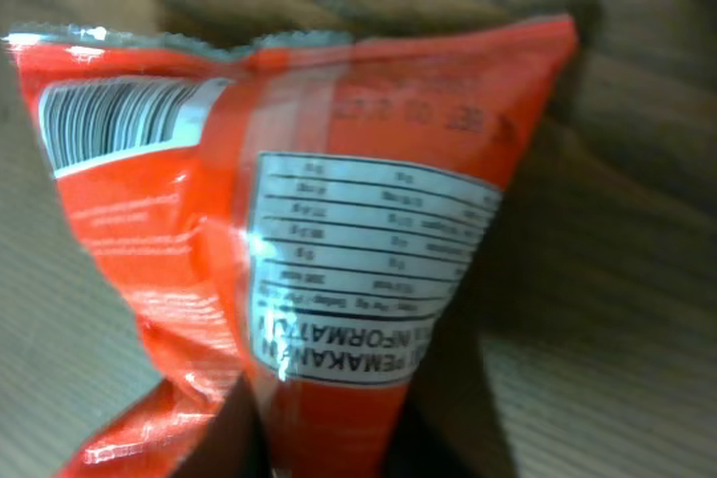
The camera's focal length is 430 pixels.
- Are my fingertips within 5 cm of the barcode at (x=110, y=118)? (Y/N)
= N
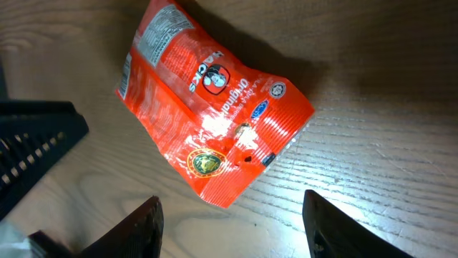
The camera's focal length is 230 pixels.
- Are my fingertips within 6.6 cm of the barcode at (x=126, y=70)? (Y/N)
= N
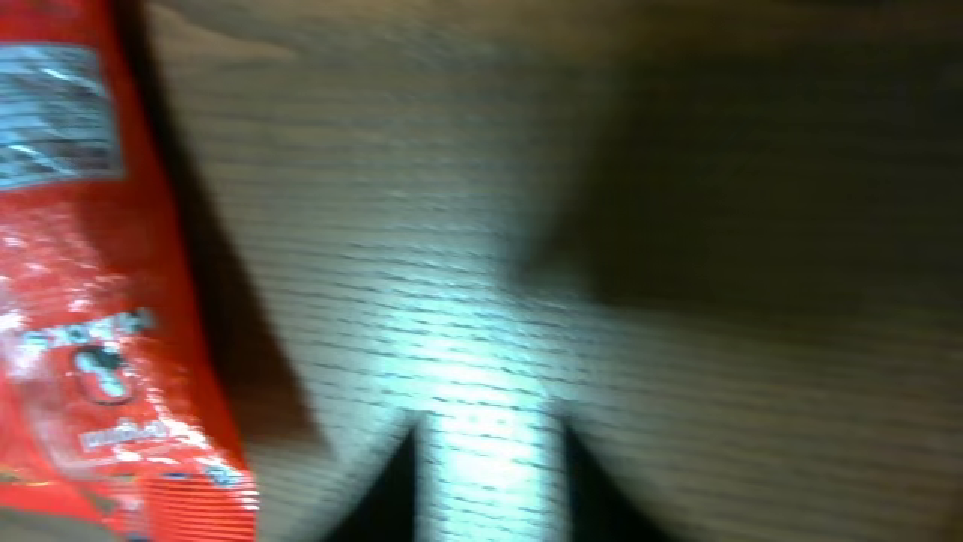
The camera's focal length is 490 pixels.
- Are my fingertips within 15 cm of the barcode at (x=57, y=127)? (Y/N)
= Y
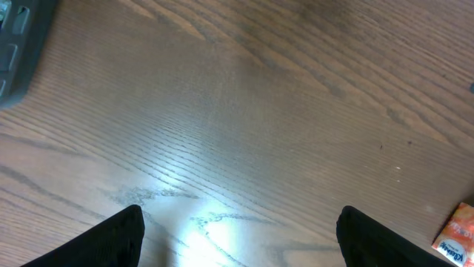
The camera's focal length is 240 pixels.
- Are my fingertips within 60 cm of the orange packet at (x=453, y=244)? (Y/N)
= Y
